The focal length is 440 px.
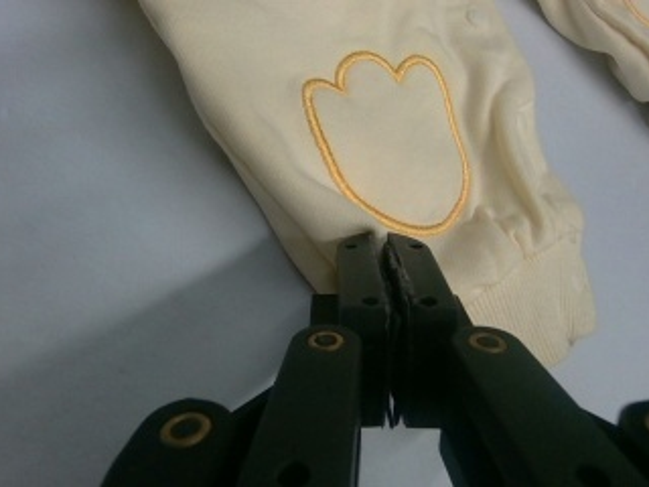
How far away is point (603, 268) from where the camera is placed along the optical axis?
0.627 feet

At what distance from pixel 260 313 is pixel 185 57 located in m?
0.06

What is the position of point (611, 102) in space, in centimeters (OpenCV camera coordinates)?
(15.6, -7.7, 23.3)

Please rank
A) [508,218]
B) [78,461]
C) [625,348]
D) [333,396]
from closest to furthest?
[333,396] → [78,461] → [508,218] → [625,348]

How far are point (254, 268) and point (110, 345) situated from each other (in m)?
0.04

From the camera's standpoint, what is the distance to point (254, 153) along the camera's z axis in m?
0.10

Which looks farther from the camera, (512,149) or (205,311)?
(512,149)

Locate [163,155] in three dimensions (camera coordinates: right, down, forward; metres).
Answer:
(-0.039, -0.021, 0.108)

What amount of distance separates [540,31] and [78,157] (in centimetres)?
21.6

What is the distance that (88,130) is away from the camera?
0.10m

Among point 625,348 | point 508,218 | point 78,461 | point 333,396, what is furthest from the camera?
point 625,348

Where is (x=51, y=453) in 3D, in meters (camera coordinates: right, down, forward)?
(-0.051, 0.039, 0.084)

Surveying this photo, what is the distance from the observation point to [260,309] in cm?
11.1

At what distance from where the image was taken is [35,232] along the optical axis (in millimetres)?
91

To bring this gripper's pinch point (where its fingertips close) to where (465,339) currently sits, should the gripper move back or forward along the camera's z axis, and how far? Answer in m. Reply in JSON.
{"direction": "back", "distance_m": 0.041}

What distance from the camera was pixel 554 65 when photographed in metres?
0.21

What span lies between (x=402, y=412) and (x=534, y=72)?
0.18 metres

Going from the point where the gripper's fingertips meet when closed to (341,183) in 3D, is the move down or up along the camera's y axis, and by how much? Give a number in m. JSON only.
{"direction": "up", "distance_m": 0.022}

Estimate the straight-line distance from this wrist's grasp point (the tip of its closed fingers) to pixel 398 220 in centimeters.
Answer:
1.5

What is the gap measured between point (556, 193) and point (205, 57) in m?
0.12

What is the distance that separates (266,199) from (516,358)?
69 millimetres

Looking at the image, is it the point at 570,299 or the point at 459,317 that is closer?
the point at 459,317

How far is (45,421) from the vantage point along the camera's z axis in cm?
8.5

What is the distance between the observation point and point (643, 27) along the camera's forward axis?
0.22 metres

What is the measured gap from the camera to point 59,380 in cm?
8.7

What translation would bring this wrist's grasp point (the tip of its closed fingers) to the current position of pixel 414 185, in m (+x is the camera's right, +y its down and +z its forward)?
(0.011, -0.023, 0.007)

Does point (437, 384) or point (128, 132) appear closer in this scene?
point (437, 384)
